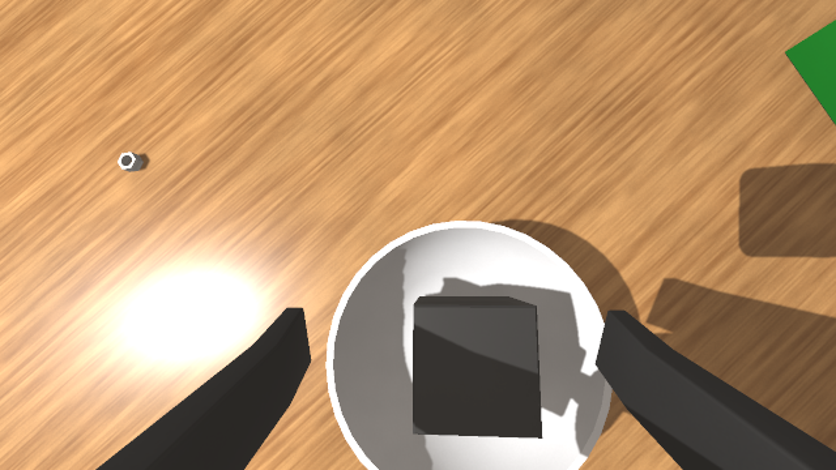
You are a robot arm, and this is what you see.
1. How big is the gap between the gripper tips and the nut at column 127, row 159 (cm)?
21.3
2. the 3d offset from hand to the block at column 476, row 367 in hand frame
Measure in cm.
right 0.9 / down 1.4 / forward 0.1
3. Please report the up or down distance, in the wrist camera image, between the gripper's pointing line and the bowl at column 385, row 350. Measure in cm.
down 3.9
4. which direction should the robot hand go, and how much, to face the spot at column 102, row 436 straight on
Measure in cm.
left 18.1 / down 8.9
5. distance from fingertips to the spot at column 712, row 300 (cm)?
14.5
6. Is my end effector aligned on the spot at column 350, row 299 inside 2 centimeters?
No
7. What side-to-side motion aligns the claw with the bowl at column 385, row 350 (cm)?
left 2.9
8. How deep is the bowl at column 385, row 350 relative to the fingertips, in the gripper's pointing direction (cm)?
3.8
